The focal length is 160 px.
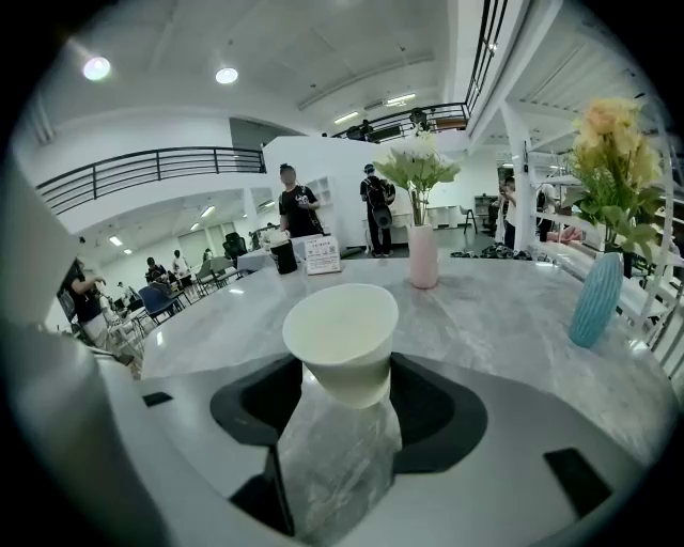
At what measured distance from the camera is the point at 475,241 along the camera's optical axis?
112.50 inches

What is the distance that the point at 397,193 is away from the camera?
9.769 feet

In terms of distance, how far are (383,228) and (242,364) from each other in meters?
2.848

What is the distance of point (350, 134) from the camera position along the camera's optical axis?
403.5 centimetres

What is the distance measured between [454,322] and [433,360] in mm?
81

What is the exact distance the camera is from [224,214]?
401.8 cm

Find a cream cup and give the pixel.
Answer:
(341,333)

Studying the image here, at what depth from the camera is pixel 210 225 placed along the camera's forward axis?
3833mm

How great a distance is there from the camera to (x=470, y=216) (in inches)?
144.48

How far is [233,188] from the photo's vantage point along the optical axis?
334.5 cm

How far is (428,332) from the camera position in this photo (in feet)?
0.676

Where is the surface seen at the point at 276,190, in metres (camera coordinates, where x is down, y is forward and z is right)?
(-2.350, 3.945, -1.920)

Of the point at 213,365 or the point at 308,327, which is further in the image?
the point at 213,365

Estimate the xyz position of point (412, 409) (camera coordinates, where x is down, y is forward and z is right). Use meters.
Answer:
(0.066, 0.063, 0.032)

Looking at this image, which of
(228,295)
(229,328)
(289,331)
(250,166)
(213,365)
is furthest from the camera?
(250,166)

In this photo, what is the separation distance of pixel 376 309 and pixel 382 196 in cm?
296.2

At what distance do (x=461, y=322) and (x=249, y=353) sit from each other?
33.6cm

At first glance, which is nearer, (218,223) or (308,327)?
(308,327)
